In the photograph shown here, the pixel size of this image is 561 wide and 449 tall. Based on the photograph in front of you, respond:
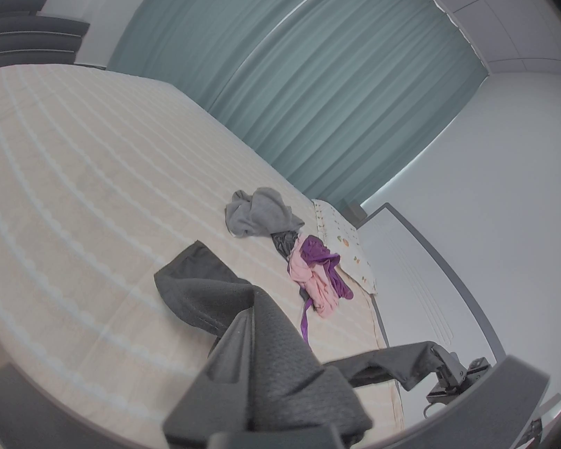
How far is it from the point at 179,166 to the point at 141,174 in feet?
0.485

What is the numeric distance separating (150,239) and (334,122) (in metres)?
1.611

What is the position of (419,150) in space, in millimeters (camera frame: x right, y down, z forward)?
(1355, -698, 1433)

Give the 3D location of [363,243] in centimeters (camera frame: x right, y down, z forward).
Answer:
(62.4, 14.5, 129.8)

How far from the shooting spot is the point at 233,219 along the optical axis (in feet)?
1.527

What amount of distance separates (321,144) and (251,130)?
640mm

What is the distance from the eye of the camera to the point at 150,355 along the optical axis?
0.569 feet

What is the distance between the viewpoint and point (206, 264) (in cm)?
32.9

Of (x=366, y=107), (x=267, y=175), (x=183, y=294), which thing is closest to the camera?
(x=183, y=294)

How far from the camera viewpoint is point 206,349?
0.785ft

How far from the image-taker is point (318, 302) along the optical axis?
20.01 inches

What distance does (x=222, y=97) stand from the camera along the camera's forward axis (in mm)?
1356

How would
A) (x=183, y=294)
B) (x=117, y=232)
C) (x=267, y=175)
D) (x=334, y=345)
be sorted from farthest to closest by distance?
(x=267, y=175) → (x=334, y=345) → (x=117, y=232) → (x=183, y=294)

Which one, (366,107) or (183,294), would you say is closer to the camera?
(183,294)

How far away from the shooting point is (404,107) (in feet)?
4.161

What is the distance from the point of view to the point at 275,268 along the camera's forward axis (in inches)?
20.63

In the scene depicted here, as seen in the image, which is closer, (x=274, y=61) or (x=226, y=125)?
(x=274, y=61)

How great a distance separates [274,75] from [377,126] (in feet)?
3.243

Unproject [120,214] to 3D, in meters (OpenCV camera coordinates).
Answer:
(-0.300, -0.019, 0.260)

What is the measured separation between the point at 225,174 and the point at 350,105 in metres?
1.330

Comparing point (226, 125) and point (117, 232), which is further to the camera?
point (226, 125)

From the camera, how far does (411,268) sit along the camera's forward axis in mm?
872

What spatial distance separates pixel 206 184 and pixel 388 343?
102.3cm
